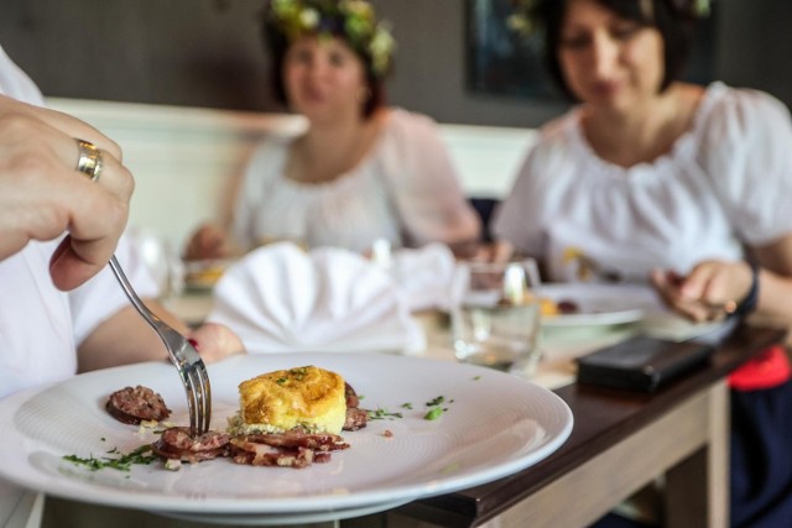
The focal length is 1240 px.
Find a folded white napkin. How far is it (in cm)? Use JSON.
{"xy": [314, 302], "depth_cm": 122.7}
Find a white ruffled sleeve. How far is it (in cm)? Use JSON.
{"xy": [425, 183], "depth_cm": 239.6}
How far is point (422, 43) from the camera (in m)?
3.05
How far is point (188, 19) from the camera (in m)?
2.39
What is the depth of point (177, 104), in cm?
239.1
